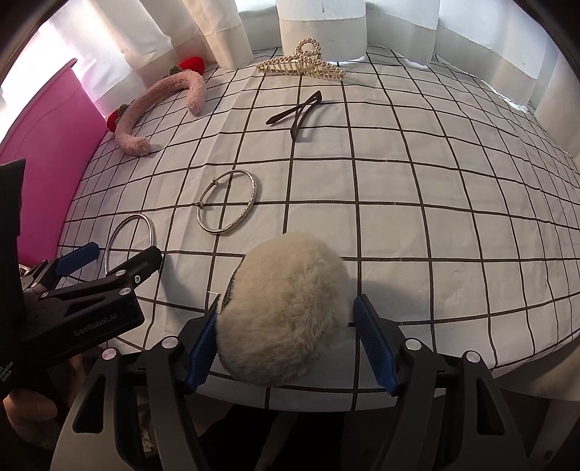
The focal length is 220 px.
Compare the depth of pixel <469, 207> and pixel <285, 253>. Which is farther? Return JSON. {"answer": "pixel <469, 207>"}
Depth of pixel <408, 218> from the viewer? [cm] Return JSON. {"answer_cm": 13.4}
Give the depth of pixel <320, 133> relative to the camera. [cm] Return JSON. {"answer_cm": 17.1}
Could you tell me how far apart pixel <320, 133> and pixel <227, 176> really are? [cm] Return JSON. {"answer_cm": 8.6}
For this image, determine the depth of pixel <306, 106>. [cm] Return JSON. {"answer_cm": 18.8}
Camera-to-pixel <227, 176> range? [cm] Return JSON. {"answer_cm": 16.9}
